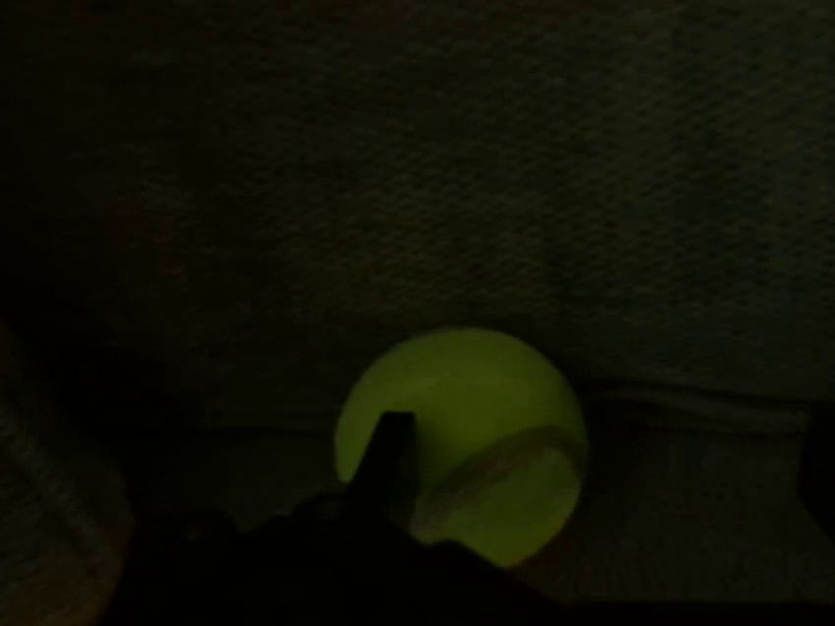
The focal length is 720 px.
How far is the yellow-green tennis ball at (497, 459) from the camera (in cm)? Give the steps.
Physical span ≈ 5.7 cm
Opposite edges: (373, 364), (569, 515)
Apparent span = √((569 − 373)² + (515 − 364)²) = 247 px
Depth = focal length × physical span / apparent span = 720 × 5.7 / 247 = 16.6 cm
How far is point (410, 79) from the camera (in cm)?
15.2
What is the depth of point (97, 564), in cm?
17.8
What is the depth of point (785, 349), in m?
0.16
